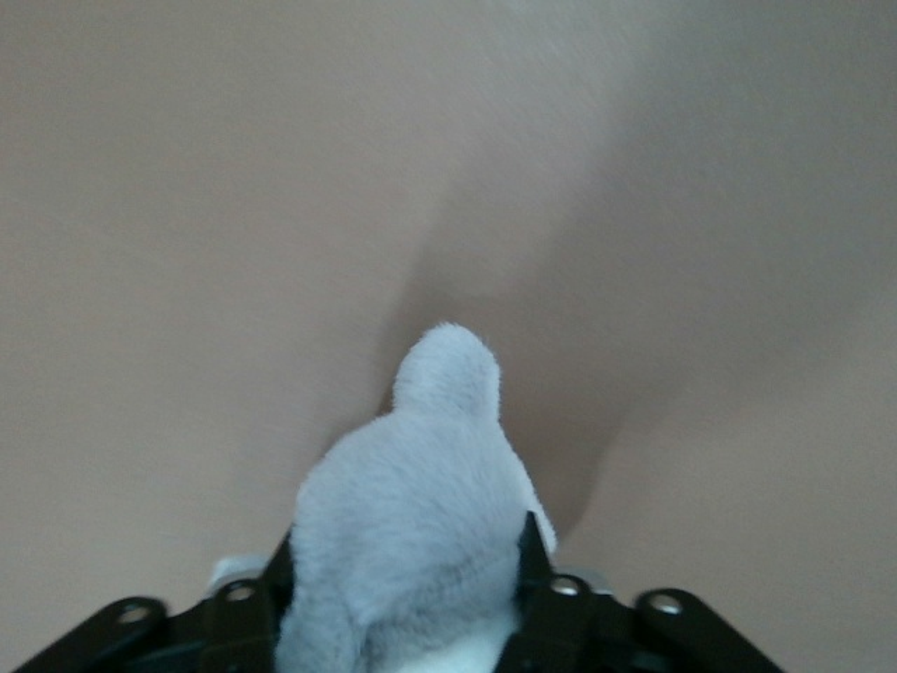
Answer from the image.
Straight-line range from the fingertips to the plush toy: 4 cm.
